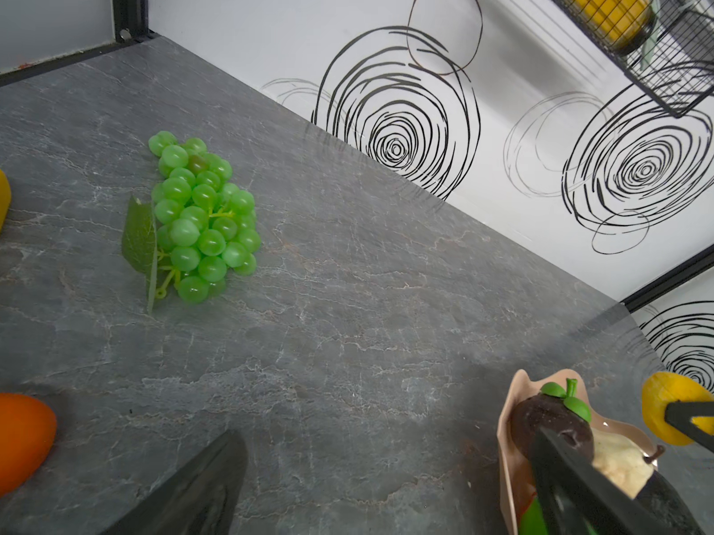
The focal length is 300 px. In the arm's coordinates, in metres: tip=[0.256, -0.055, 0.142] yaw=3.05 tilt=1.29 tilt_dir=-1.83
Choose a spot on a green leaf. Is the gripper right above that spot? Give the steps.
Green leaf: at (551, 388)
Where the gripper would land: (272, 517)
Gap right in the image ≈ 0.193 m
Gap up in the image ≈ 0.082 m
Image right, in the arm's axes = (cos(yaw), sin(yaw)) = (cos(3.05), sin(3.05)) = (-0.996, 0.091)
Image up, in the arm's axes = (-sin(yaw), cos(yaw)) = (-0.091, -0.996)
Move = gap right × image right + gap up × image up = 0.193 × (-0.996, 0.091) + 0.082 × (-0.091, -0.996) = (-0.200, -0.064) m
Goal = tip + move = (0.256, -0.055) + (-0.200, -0.064) = (0.056, -0.119) m
Length of the move = √((-0.200)² + (-0.064)²) = 0.210 m
Lined up (within 0.02 m)? 0.210 ≥ 0.02, so no
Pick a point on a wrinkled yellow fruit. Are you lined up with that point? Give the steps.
Wrinkled yellow fruit: at (667, 387)
Where the gripper would land: (272, 517)
Gap right in the image ≈ 0.276 m
Gap up in the image ≈ 0.081 m
Image right, in the arm's axes = (cos(yaw), sin(yaw)) = (cos(3.05), sin(3.05)) = (-0.996, 0.091)
Image up, in the arm's axes = (-sin(yaw), cos(yaw)) = (-0.091, -0.996)
Move = gap right × image right + gap up × image up = 0.276 × (-0.996, 0.091) + 0.081 × (-0.091, -0.996) = (-0.282, -0.056) m
Goal = tip + move = (0.256, -0.055) + (-0.282, -0.056) = (-0.026, -0.111) m
Length of the move = √((-0.282)² + (-0.056)²) = 0.288 m
Lined up (within 0.02 m)? 0.288 ≥ 0.02, so no
